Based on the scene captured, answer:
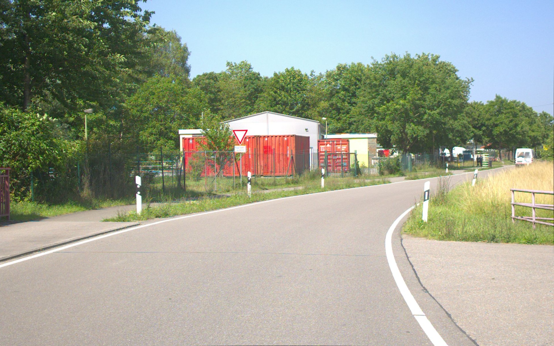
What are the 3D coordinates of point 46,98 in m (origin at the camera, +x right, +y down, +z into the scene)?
(-7.84, -2.42, 33.83)

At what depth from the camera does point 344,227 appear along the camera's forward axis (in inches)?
901

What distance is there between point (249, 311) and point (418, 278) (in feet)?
12.3

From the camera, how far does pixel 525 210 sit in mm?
27659

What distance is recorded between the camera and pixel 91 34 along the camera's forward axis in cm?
3187

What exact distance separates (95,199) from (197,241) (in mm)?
13855

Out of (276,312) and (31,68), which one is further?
(31,68)

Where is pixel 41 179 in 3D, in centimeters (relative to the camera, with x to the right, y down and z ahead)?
(-693, 29, 2932)

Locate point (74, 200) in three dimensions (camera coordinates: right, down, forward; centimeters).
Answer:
(-604, 92, 2972)

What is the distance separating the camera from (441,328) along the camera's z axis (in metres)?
9.07

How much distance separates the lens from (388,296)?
1121 cm

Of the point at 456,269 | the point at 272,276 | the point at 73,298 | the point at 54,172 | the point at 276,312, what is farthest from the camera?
the point at 54,172

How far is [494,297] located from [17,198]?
13989mm

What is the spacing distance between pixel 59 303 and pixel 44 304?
0.16 meters

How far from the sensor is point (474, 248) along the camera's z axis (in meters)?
18.0

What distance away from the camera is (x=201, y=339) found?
8382mm

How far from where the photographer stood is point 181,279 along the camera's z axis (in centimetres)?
1230

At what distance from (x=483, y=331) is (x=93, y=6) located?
2347 cm

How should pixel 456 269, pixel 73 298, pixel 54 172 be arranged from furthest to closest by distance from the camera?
pixel 54 172, pixel 456 269, pixel 73 298

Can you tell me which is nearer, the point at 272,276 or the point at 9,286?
the point at 9,286

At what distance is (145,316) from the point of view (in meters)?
9.46

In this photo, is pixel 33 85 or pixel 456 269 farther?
pixel 33 85

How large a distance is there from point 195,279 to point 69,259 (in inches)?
122
